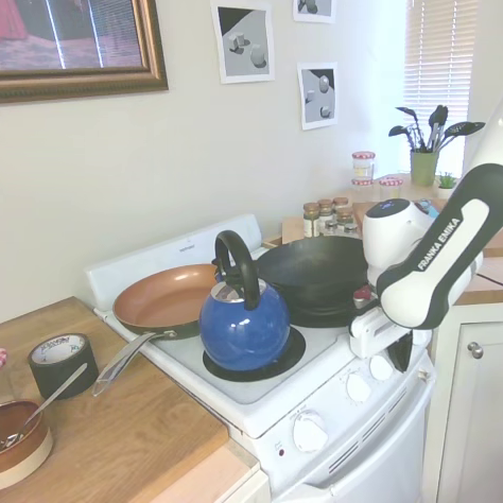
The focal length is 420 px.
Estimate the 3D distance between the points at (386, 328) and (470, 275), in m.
0.189
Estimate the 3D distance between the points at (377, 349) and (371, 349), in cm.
1.3
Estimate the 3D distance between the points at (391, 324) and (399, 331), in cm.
2.9
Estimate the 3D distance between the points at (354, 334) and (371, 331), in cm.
2.9
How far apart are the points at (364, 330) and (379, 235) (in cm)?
16.5
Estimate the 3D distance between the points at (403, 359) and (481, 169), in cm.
45.2
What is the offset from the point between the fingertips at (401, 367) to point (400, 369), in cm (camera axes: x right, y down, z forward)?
-0.6, 0.0, -1.3
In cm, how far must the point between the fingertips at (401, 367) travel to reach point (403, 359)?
3.5
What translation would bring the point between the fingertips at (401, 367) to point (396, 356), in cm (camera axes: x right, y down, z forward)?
-2.0, -3.2, -3.6
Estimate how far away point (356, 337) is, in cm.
69.8
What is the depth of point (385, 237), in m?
0.621
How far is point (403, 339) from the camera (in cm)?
75.8
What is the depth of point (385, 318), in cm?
69.9
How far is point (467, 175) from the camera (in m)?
0.453
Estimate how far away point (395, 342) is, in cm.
74.7
